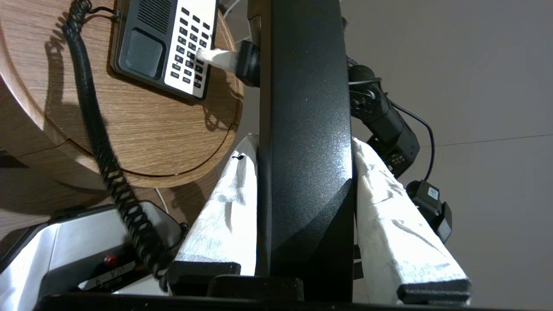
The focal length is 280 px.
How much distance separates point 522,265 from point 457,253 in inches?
5.78

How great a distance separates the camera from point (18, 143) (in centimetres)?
36.2

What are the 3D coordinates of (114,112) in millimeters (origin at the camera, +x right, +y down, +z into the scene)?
(-231, -65, 391)

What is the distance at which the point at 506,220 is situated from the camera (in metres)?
0.75

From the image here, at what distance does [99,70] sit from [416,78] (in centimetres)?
82.1

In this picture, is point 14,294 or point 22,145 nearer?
point 22,145

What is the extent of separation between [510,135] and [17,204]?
52.38 inches

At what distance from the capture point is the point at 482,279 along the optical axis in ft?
2.61

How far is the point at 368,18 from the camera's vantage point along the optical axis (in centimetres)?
89.7

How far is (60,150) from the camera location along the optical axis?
0.33 metres

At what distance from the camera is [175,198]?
3.836 feet

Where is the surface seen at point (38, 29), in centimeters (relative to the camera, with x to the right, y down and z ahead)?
(-28.2, -15.3, 32.6)

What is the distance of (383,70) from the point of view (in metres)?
0.89

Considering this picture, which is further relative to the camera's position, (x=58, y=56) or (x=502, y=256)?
(x=502, y=256)

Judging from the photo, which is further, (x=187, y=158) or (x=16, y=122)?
(x=187, y=158)

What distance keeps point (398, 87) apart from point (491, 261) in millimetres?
571

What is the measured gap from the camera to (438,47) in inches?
31.69
